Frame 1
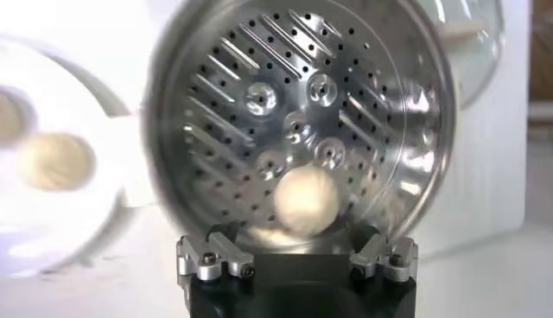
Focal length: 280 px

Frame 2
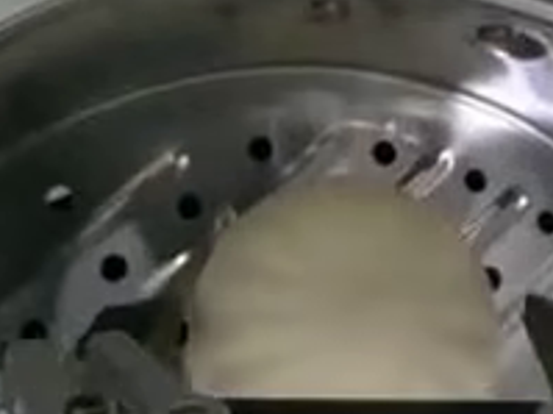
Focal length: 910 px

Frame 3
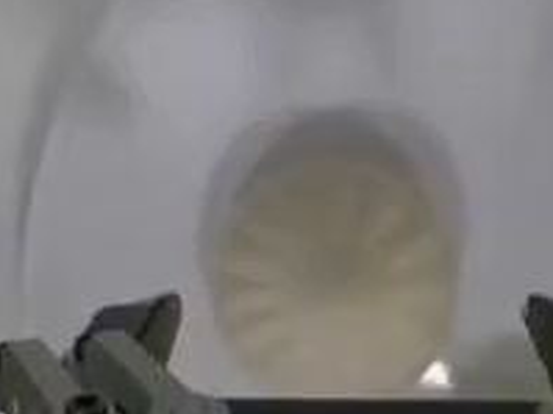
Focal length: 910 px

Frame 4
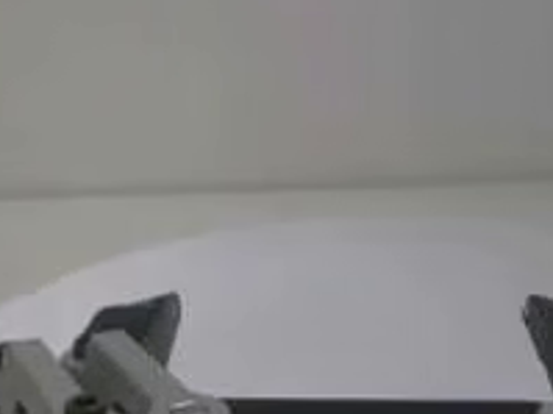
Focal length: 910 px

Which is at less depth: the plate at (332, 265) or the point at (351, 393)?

The point at (351, 393).

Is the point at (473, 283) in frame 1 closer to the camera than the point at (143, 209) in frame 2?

No.

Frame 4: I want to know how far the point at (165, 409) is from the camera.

About 6.1 in.

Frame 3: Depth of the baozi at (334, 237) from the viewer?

About 12.3 in.

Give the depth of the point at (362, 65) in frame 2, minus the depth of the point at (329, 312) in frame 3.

-2.3 in.

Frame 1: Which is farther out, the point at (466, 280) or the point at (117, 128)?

The point at (466, 280).

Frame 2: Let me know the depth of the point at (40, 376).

About 6.3 in.

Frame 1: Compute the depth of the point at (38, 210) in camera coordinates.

About 16.3 in.

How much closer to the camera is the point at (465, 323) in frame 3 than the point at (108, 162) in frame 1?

4.1 in.

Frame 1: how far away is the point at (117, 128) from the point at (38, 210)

About 6.7 in.

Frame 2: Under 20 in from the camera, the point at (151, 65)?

Yes.

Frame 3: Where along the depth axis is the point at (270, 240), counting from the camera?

About 12.2 in.

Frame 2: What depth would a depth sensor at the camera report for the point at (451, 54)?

About 9.8 in.

